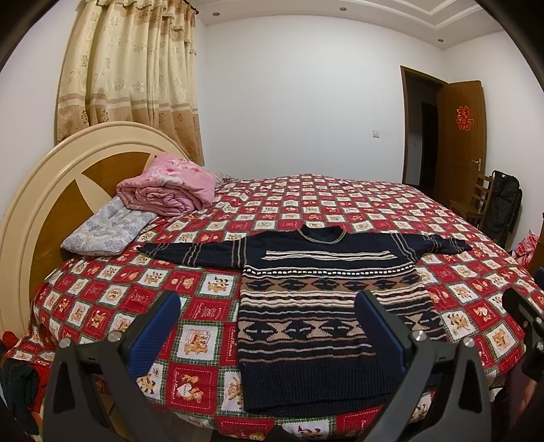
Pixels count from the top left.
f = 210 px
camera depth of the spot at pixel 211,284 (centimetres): 49
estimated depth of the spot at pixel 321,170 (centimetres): 229
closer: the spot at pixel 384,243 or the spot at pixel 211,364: spot at pixel 211,364
